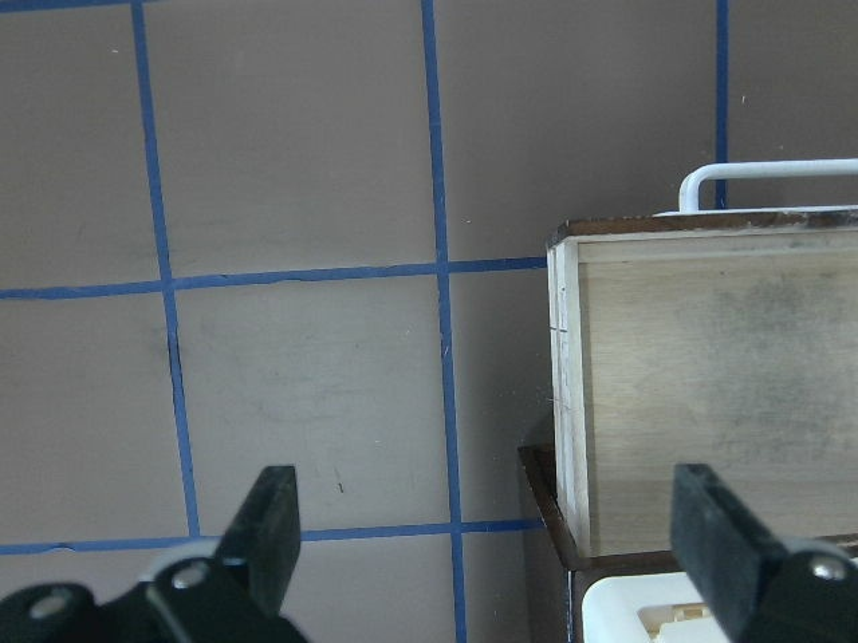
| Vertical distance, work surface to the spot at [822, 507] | 131 mm. |
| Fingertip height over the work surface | 389 mm. |
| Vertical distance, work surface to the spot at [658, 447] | 125 mm. |
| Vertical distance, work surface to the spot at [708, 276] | 111 mm. |
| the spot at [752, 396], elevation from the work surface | 122 mm. |
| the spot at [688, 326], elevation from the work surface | 115 mm. |
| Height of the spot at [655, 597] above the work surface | 234 mm. |
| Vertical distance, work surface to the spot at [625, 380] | 119 mm. |
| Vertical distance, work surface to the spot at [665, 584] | 225 mm. |
